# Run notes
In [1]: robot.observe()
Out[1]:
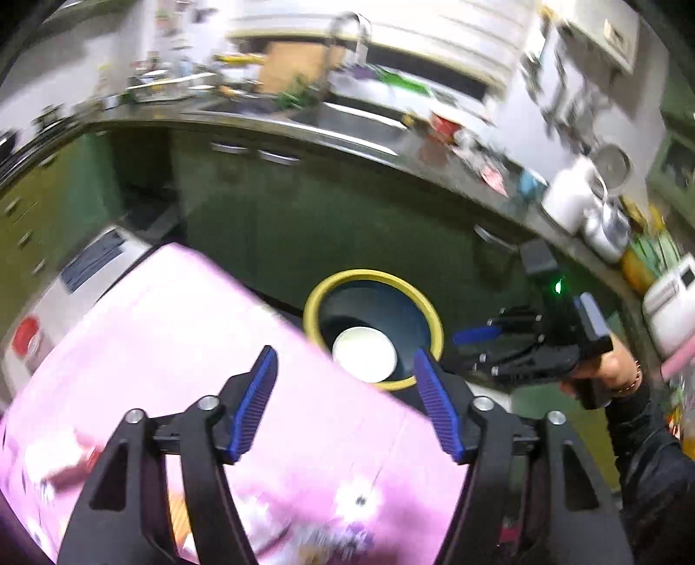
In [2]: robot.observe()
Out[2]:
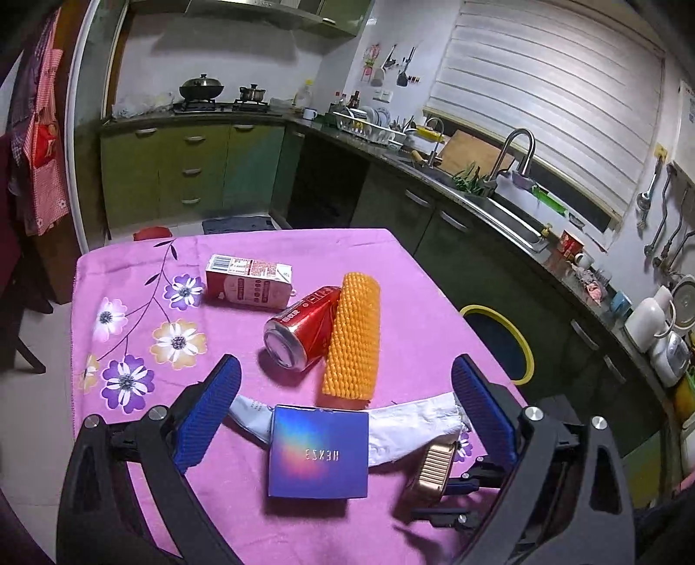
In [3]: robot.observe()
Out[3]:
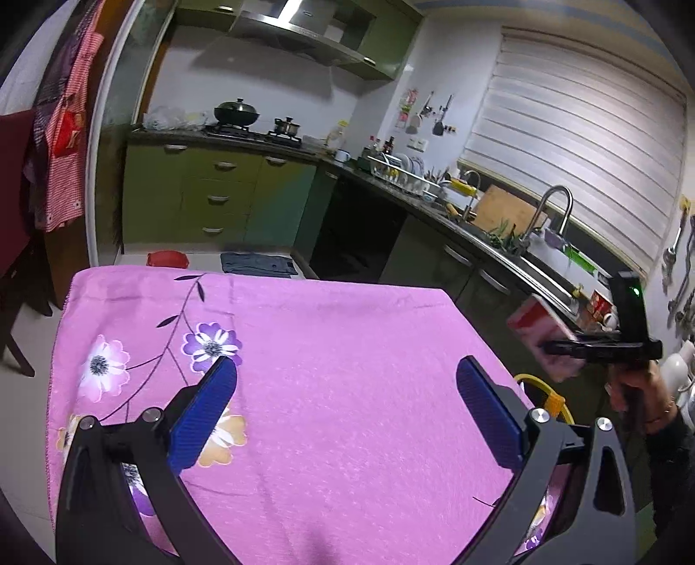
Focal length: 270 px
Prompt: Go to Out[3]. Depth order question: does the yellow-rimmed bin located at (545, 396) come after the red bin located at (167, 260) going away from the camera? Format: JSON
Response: {"estimate": false}

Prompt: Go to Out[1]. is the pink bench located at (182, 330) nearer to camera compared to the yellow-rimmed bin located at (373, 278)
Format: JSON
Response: {"estimate": true}

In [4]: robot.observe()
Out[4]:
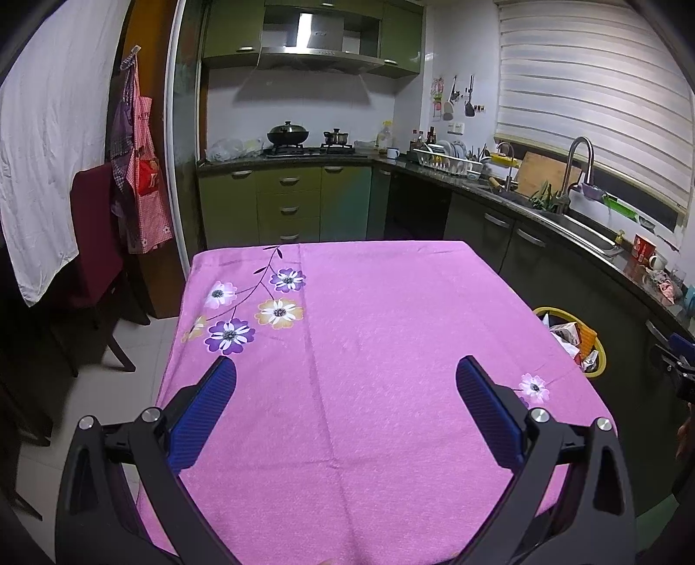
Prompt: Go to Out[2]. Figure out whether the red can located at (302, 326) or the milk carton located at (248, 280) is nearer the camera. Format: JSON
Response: {"estimate": "red can"}

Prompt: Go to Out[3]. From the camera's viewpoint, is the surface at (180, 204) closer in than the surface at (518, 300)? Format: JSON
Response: {"estimate": false}

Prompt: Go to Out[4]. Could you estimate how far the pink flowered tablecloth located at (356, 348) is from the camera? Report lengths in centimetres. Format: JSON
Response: {"estimate_cm": 34.1}

